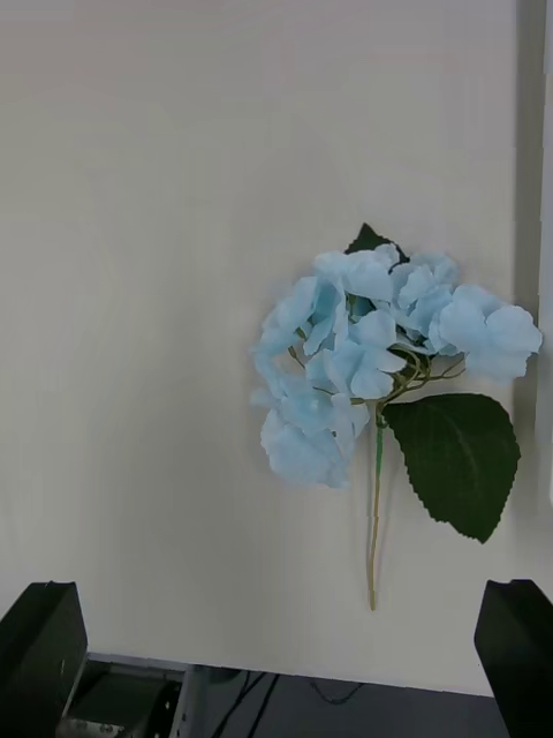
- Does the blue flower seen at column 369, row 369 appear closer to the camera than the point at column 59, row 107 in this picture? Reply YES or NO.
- YES
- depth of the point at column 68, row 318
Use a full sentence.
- The distance from the camera to the point at column 68, row 318 is 14.4in.
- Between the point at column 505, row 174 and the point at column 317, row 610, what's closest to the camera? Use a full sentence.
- Between the point at column 505, row 174 and the point at column 317, row 610, the one more in the foreground is the point at column 505, row 174.
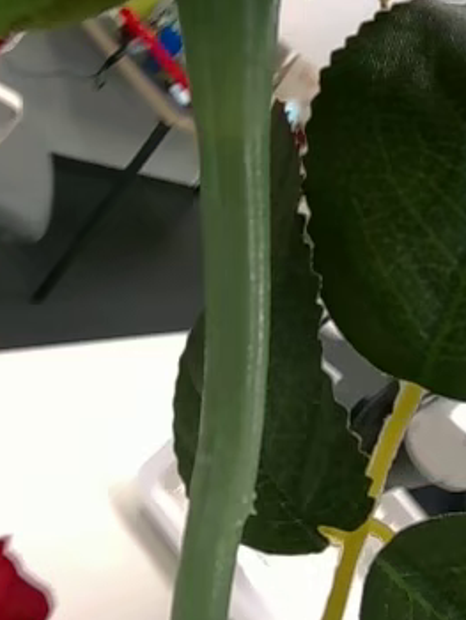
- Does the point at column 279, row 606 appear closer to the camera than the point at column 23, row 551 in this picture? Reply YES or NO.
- NO
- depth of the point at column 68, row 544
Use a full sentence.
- The distance from the camera to the point at column 68, row 544 is 23.1in.
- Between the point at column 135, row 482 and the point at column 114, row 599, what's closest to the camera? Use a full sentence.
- Between the point at column 135, row 482 and the point at column 114, row 599, the one more in the foreground is the point at column 114, row 599.
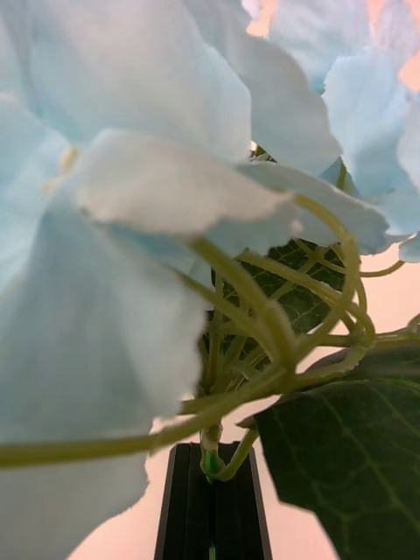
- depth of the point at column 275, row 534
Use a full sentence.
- The distance from the camera to the point at column 275, row 534 is 10.6in.
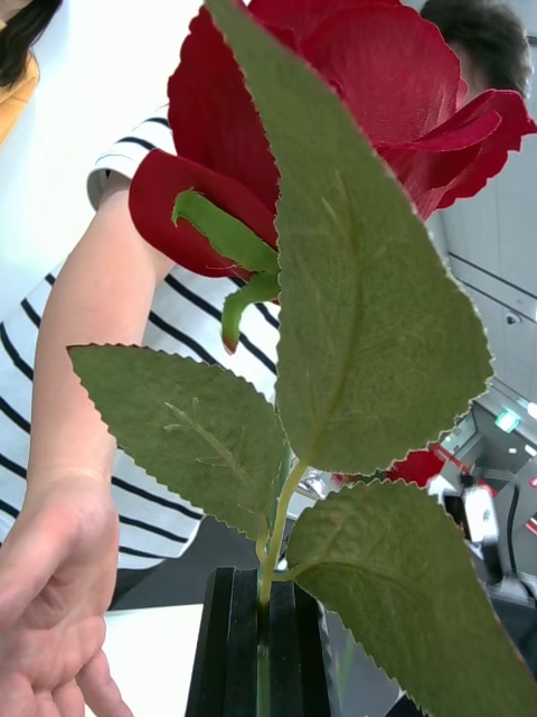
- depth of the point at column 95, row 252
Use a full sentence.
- The distance from the camera to the point at column 95, row 252 is 16.6in.
